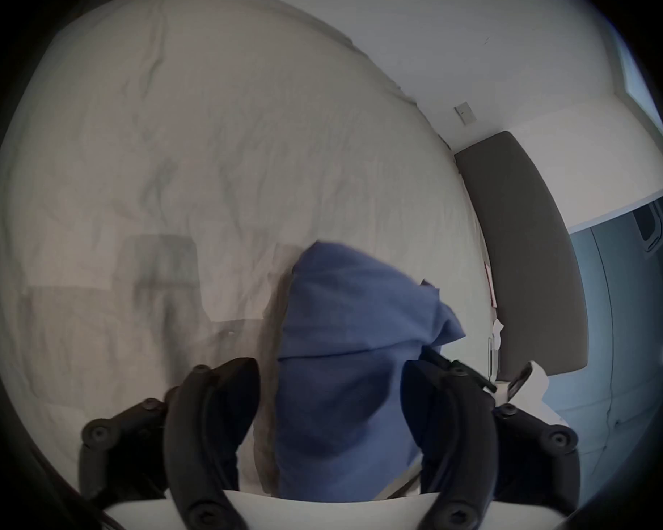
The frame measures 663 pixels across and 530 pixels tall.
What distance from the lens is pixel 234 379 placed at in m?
0.075

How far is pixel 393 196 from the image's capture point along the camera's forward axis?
281mm

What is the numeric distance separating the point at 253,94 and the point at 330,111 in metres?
0.121

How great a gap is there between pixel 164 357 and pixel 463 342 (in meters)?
0.478

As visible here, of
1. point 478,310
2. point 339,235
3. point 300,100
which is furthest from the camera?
point 478,310

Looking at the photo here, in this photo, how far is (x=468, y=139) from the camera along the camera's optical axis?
1.078 m

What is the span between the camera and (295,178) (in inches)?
6.60

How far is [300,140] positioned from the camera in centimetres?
18.4

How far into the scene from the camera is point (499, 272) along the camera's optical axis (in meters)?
0.818

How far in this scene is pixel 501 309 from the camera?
2.507 feet

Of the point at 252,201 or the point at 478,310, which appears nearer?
the point at 252,201

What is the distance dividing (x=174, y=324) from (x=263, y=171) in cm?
12.6

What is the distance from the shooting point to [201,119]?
4.61 inches

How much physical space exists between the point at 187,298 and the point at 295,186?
121 millimetres

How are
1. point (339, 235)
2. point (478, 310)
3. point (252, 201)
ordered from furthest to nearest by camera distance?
point (478, 310) > point (339, 235) > point (252, 201)

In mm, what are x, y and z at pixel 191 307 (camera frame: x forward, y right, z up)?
(94, -76, -23)

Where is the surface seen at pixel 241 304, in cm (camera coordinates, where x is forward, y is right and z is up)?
(11.4, -5.4, -2.4)

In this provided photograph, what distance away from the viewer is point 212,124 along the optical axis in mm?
124

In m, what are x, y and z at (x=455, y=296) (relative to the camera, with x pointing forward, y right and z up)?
(0.365, 0.250, -0.064)

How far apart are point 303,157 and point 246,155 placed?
60mm

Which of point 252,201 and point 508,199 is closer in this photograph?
point 252,201

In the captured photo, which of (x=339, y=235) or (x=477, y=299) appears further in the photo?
(x=477, y=299)

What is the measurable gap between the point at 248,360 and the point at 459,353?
15.96 inches
